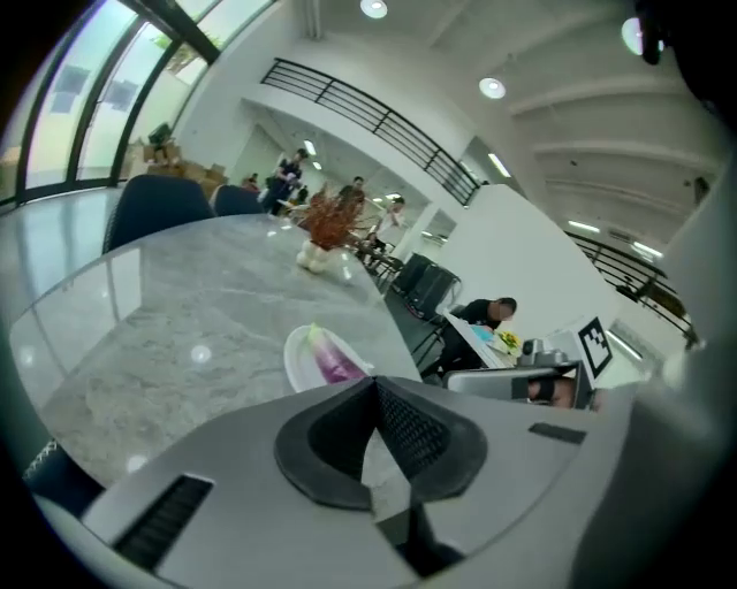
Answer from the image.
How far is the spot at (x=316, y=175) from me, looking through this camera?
Approximately 5.19 m
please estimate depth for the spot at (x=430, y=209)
Approximately 4.12 m
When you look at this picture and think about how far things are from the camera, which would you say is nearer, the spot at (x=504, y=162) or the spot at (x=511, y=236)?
The spot at (x=511, y=236)
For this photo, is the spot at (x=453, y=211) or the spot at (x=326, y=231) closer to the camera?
The spot at (x=326, y=231)
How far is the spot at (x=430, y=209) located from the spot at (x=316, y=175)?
Approximately 4.06 m
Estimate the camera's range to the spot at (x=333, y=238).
Approximately 0.47 m
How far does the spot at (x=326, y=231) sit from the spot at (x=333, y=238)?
Approximately 0.03 m
